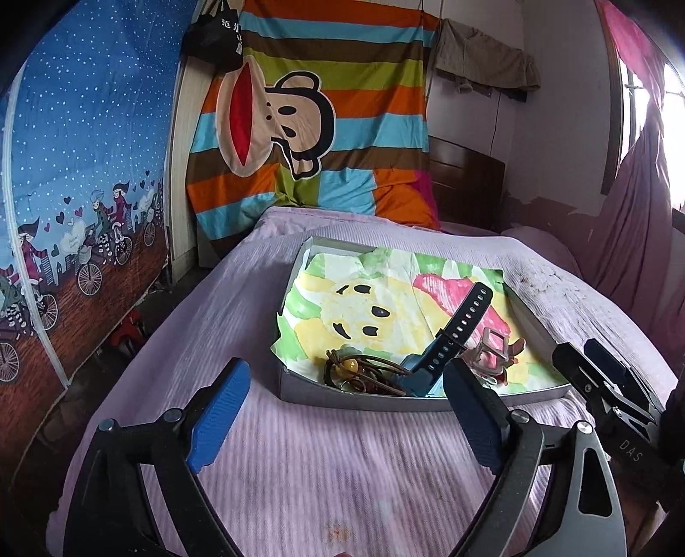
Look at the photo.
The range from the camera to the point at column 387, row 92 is 1.183 meters.
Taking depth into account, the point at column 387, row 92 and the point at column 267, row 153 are 0.791 meters apart.
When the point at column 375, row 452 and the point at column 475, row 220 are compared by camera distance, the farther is the point at column 475, row 220.
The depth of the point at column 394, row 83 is 1.163 meters.
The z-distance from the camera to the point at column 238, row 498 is 0.102 meters.
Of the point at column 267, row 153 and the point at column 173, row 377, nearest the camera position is the point at column 173, row 377.
